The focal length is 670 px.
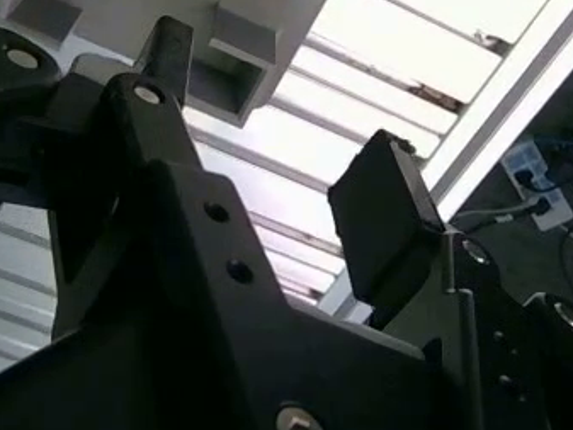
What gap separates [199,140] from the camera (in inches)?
14.96

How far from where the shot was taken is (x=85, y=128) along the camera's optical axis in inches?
4.01

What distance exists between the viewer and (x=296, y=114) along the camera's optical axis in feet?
1.22

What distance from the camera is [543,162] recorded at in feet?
4.37

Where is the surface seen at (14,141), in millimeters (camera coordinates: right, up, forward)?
(-40, 11, 96)

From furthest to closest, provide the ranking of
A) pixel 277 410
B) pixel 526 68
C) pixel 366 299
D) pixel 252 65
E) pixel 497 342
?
1. pixel 526 68
2. pixel 252 65
3. pixel 366 299
4. pixel 497 342
5. pixel 277 410

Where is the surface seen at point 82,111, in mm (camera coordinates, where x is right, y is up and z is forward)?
(-33, 17, 105)

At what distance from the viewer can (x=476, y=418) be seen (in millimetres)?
80

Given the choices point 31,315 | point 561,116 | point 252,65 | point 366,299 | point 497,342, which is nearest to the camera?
point 497,342

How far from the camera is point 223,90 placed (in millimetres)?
332

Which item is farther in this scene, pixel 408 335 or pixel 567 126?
pixel 567 126

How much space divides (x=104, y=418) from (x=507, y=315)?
0.07 metres

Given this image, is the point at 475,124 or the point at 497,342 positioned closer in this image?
the point at 497,342

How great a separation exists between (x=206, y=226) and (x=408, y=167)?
69 millimetres

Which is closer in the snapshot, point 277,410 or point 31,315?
point 277,410

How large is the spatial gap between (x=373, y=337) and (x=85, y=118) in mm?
55

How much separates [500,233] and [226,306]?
1486mm

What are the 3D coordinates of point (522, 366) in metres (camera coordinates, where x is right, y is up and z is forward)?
(0.031, -0.020, 0.095)

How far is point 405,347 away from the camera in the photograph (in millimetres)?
97

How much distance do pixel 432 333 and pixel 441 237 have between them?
0.03 metres

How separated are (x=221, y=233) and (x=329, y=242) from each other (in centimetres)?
35.1

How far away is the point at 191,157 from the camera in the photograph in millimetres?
99

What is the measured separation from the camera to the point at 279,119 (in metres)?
0.37
